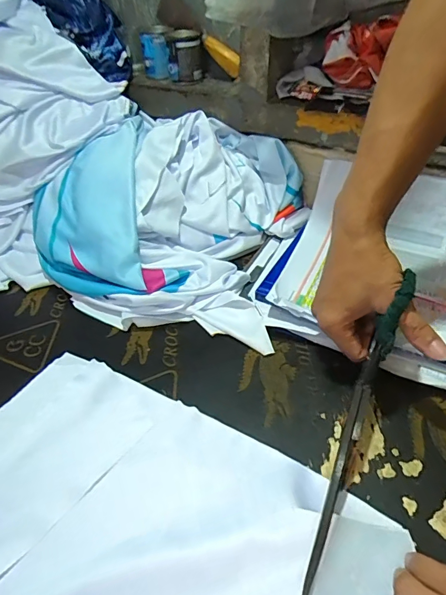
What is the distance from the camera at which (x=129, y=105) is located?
0.638 meters

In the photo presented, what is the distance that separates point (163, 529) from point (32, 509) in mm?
108

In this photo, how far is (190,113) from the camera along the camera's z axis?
0.595m

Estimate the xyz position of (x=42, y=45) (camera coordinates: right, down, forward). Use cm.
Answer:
(-26.4, -36.8, 60.3)

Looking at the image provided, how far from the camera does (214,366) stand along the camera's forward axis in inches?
17.39

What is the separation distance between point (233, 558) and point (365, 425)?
166mm

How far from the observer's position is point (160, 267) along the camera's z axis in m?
0.522

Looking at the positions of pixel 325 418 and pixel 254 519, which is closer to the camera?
pixel 254 519

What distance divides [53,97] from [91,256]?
0.929ft

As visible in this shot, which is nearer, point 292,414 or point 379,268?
point 379,268

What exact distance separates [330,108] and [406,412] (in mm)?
385

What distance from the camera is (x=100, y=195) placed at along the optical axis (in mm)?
547

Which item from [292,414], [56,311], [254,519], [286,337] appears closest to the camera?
[254,519]

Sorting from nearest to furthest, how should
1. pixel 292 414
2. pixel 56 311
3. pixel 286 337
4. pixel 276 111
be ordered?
pixel 292 414, pixel 286 337, pixel 56 311, pixel 276 111

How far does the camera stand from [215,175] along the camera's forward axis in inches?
23.03

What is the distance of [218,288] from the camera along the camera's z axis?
1.646 ft

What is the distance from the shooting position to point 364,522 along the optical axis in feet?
1.038

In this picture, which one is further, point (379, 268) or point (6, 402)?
point (6, 402)

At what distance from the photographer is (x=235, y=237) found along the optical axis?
581 mm

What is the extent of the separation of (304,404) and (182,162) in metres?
0.373

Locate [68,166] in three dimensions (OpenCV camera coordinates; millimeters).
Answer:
(-221, -188, 592)

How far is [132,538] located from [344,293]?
0.863 ft

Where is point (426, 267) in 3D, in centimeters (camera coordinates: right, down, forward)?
(25.1, -3.7, 51.0)
